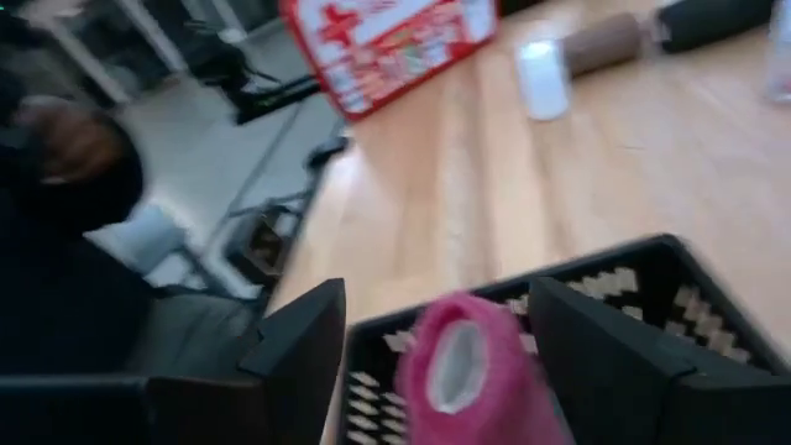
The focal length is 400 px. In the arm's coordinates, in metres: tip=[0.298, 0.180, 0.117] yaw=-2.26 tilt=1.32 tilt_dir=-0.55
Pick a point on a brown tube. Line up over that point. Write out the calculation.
Brown tube: at (600, 47)
Going straight down, the gripper lands: below the image
Error right in the image ≈ 0.150 m
Error up in the image ≈ 0.312 m
Image right, in the arm's axes = (cos(yaw), sin(yaw)) = (cos(-2.26), sin(-2.26)) = (-0.636, -0.772)
Image up, in the arm's axes = (-sin(yaw), cos(yaw)) = (0.772, -0.636)
Move = error right × image right + error up × image up = 0.150 × (-0.636, -0.772) + 0.312 × (0.772, -0.636) = (0.145, -0.314) m
New position = tip + move = (0.298, 0.180) + (0.145, -0.314) = (0.443, -0.134) m
Distance to move = √(0.145² + (-0.314)²) = 0.346 m
Lined up before the move (within 0.02 m)? 0.346 ≥ 0.02, so no
